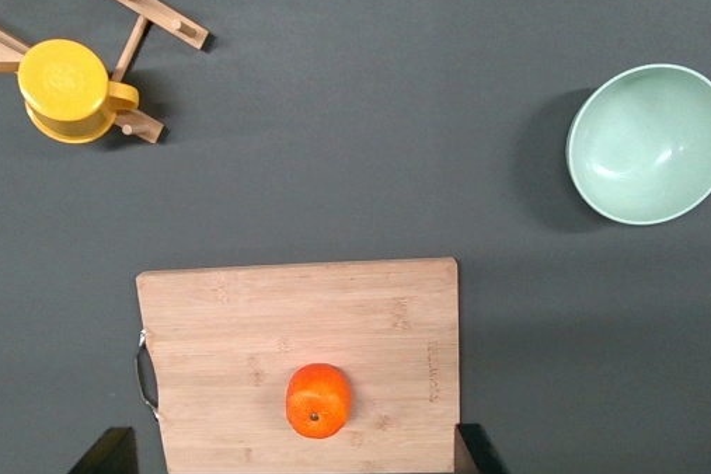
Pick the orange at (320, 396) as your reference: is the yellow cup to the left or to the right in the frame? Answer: left
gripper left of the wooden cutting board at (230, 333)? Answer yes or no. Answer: No
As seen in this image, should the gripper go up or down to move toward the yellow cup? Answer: up
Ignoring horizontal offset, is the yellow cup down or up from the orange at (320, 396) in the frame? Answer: up
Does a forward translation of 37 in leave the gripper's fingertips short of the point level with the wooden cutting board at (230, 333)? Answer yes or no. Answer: No
